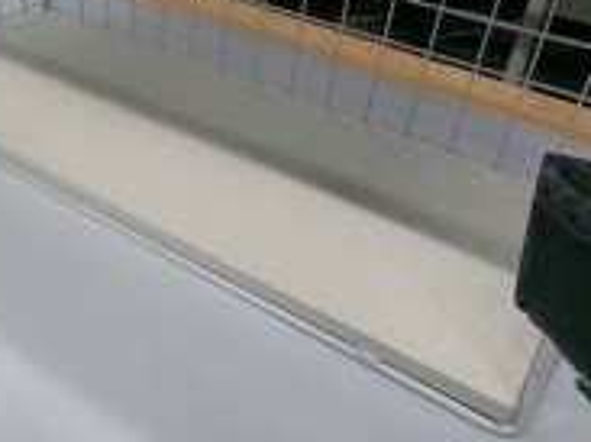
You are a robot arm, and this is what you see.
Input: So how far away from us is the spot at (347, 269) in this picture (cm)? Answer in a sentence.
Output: The estimated depth of the spot at (347, 269) from the camera is 32.8 centimeters.
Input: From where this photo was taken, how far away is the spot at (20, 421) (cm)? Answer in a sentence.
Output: In this image, the depth of the spot at (20, 421) is roughly 25.3 centimeters.
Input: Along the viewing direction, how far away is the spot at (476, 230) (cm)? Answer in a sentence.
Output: Looking through the camera, the spot at (476, 230) is about 36.3 centimeters away.
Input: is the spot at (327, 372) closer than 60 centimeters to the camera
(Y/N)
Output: Y
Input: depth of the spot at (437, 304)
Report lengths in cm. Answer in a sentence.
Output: In camera coordinates, the spot at (437, 304) has a depth of 31.9 centimeters.
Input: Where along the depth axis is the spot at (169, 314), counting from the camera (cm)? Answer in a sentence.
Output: The distance from the camera to the spot at (169, 314) is 30.6 centimeters.
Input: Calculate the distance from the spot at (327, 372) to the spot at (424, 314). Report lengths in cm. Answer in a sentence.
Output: A straight line from the spot at (327, 372) to the spot at (424, 314) would be 4.9 centimeters long.
